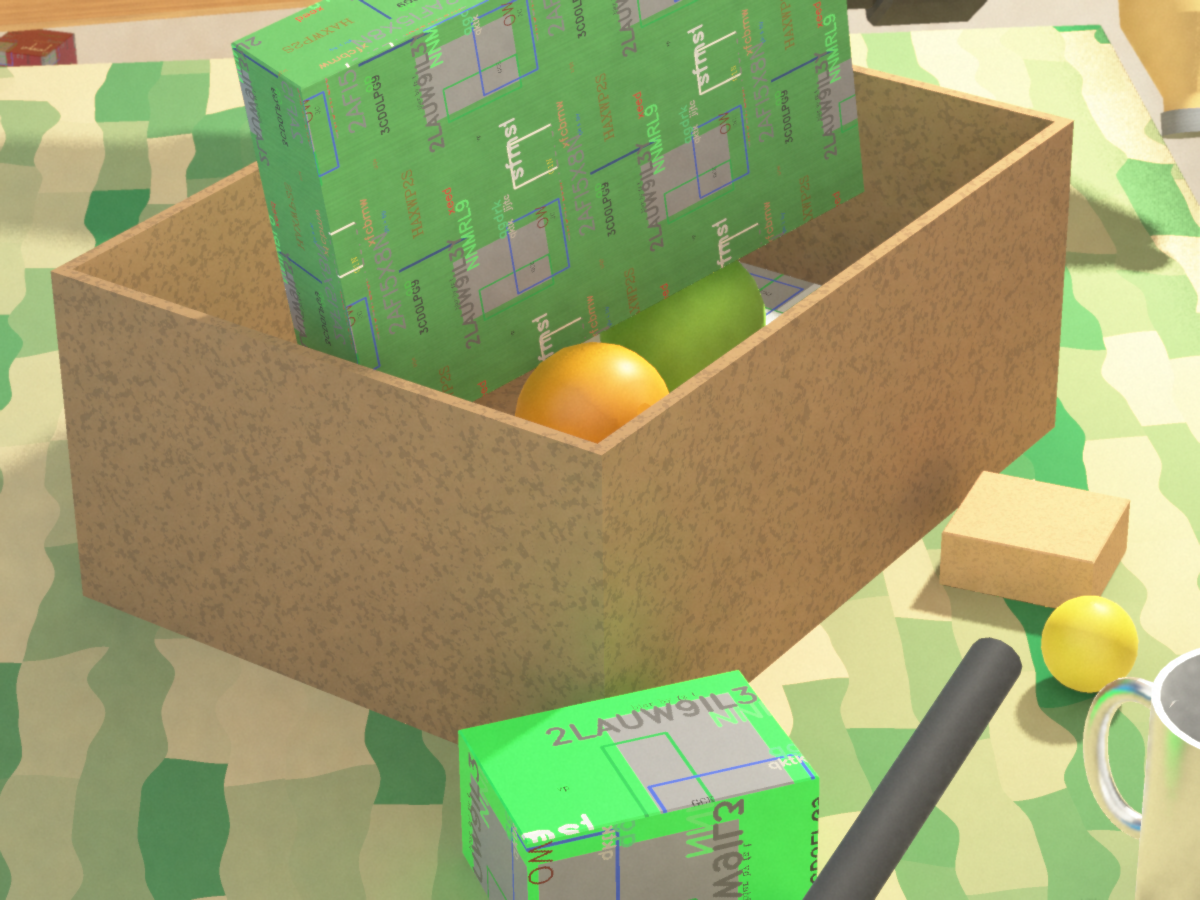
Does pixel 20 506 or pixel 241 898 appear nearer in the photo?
pixel 241 898

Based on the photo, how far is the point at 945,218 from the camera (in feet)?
5.102

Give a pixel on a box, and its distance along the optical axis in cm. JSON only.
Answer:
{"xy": [641, 799], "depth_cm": 133.4}

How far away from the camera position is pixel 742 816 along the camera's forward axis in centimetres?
134.2

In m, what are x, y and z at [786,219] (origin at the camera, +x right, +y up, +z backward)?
(0.087, 0.108, -1.583)

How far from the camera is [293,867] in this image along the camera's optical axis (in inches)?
55.22

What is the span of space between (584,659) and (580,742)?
0.171 feet

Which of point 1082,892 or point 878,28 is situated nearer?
point 1082,892

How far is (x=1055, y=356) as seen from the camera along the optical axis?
66.97 inches

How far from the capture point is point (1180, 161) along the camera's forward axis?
148.88 inches

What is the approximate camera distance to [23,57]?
11.754ft

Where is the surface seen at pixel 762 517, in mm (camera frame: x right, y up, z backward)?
(71, -30, -1487)

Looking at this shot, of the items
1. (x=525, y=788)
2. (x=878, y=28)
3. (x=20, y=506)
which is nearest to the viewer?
(x=525, y=788)

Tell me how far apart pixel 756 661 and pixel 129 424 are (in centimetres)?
30.1

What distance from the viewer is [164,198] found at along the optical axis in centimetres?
197.6

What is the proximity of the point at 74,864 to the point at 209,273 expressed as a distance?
1.044 ft

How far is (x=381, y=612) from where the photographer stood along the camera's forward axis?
1.473 meters

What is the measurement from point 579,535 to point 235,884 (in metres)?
0.202
